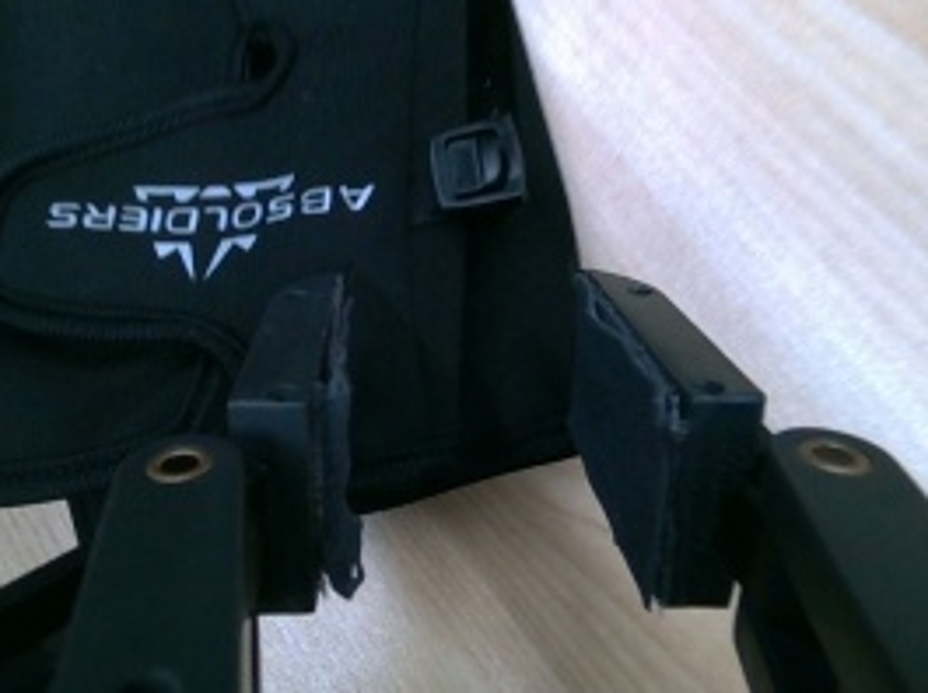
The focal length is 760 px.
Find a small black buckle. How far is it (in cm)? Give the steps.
Pixel: (474, 152)
Opposite edges: (432, 171), (518, 157)
Size in the image = sqrt((518 - 432)^2 + (171 - 157)^2) = 87 px
Physical size ≈ 1.2 cm
Distance = focal length * physical size / size in the image = 760 * 1.2 / 87 = 10.5 cm
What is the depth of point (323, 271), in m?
0.105
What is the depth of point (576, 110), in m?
0.145
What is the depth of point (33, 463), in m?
0.093
